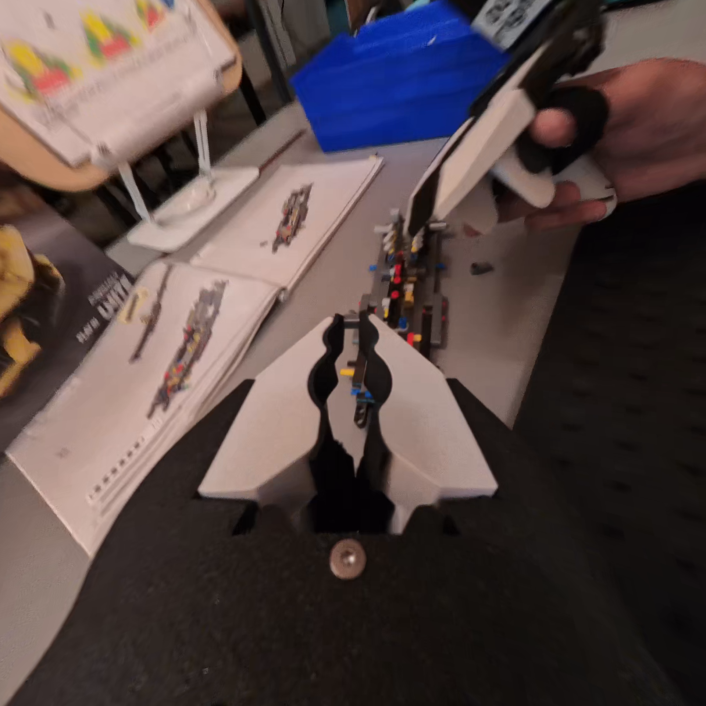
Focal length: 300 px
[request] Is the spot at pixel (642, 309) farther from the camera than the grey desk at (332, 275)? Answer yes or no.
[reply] no
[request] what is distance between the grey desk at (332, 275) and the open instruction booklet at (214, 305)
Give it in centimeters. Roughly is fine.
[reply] approx. 13cm
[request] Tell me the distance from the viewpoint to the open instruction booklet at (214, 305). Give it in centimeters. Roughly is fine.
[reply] approx. 32cm
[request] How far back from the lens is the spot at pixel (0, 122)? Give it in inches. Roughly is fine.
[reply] approx. 12in
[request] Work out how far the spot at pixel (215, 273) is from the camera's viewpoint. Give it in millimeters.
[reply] approx. 340mm
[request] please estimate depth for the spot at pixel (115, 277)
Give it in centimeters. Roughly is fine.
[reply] approx. 37cm
